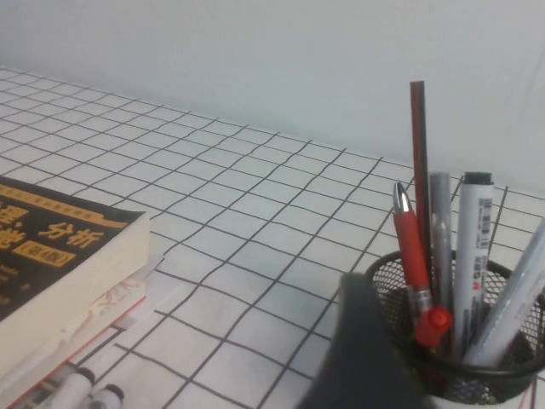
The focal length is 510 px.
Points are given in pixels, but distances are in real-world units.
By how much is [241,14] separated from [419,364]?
553 mm

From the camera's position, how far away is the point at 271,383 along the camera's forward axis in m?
0.328

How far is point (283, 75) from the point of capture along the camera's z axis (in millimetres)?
675

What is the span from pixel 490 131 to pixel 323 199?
0.202 meters

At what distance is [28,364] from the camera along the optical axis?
12.05 inches

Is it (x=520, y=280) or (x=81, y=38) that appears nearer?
(x=520, y=280)

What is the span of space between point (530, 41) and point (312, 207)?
10.69 inches

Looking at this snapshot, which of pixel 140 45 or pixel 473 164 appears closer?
pixel 473 164

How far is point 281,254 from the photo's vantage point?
45.8 cm

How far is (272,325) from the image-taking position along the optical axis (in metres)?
0.374

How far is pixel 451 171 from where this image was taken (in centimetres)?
61.3

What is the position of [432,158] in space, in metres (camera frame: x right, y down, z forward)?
(0.199, -0.063, 0.619)

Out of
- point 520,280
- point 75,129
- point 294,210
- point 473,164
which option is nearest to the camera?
point 520,280

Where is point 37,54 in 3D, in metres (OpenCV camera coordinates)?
(-0.400, -0.272, 0.907)

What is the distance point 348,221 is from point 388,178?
0.394 feet

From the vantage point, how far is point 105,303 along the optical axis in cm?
35.7

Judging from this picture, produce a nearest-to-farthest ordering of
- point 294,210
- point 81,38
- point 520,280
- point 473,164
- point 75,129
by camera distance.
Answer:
point 520,280
point 294,210
point 473,164
point 75,129
point 81,38

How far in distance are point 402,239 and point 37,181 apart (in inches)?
17.56

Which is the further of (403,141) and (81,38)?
(81,38)

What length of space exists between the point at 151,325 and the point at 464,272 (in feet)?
0.717

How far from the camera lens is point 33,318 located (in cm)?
30.0

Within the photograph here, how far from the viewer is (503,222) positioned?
0.522m

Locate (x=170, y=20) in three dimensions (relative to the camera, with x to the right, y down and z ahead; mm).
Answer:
(-134, -268, 729)
